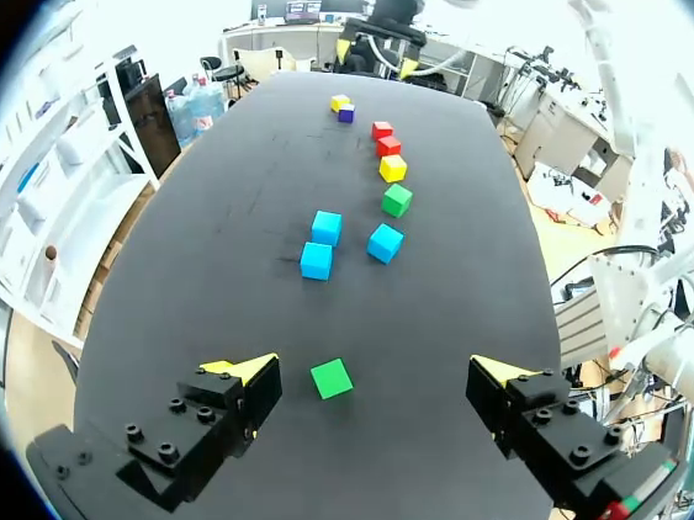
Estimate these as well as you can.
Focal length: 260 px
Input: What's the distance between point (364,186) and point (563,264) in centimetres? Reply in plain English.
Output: In the real scene, point (364,186) and point (563,264) are separated by 165.0 cm, point to point.
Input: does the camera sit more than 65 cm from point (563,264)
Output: Yes
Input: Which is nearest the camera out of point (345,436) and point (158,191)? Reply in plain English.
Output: Between point (345,436) and point (158,191), the one that comes first in depth is point (345,436).
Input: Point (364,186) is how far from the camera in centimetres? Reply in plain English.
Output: The range from the camera to point (364,186) is 38.7 cm.
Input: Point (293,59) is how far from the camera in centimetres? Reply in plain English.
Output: The estimated depth of point (293,59) from the camera is 149.6 cm.
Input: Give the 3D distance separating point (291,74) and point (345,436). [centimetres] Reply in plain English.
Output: Measured point to point, point (291,74) and point (345,436) are 90.1 cm apart.
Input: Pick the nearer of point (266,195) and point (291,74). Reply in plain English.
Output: Point (266,195) and point (291,74) differ in depth, and the closer of them is point (266,195).
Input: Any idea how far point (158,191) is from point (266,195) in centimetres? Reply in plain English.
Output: Going straight from point (158,191) to point (266,195) covers 22.8 cm.
